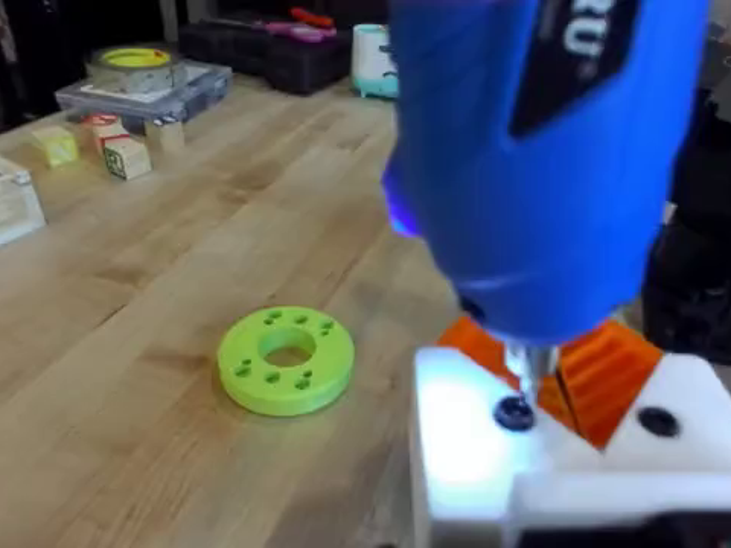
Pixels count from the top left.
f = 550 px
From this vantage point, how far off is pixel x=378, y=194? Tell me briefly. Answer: The estimated depth of pixel x=378, y=194 from the camera is 23.3 inches.
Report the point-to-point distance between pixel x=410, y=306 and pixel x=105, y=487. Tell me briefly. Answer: The estimated distance from pixel x=105, y=487 to pixel x=410, y=306 is 9.5 inches.
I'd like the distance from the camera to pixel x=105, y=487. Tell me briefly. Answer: The distance from the camera to pixel x=105, y=487 is 11.9 inches.
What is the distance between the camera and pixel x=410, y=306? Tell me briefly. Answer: Seen from the camera, pixel x=410, y=306 lies at a depth of 17.4 inches.
